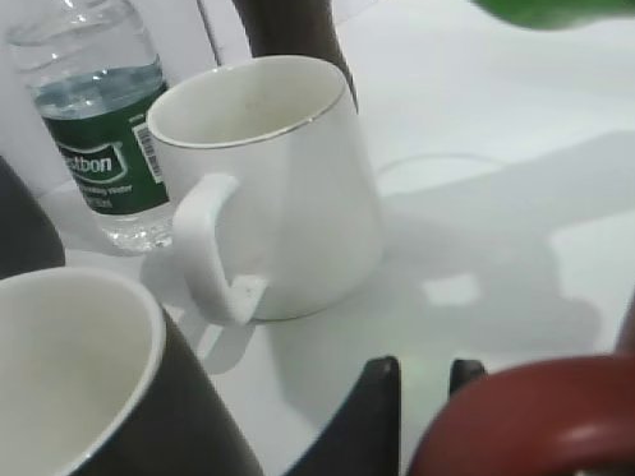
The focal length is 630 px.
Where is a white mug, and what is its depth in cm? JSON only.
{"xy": [268, 180], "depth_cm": 23.5}
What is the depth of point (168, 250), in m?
0.324
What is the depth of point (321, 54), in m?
0.350
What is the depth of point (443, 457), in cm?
7.1
